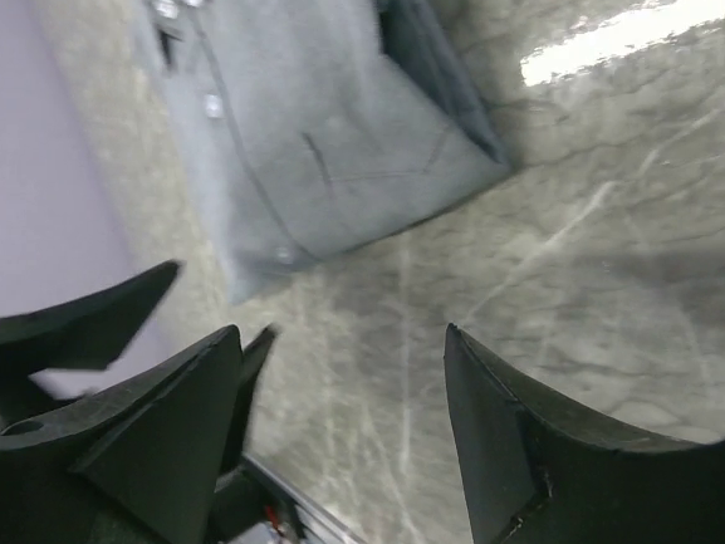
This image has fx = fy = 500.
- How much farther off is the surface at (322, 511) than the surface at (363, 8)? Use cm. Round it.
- Around 29cm, I think.
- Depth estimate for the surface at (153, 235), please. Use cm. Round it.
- About 60cm from the camera.
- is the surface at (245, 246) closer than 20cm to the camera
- no
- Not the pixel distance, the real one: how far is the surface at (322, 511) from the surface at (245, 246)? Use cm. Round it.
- Roughly 30cm.
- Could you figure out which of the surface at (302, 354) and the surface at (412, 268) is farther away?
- That's the surface at (302, 354).
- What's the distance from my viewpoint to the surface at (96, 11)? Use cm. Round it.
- I'd say 47cm.
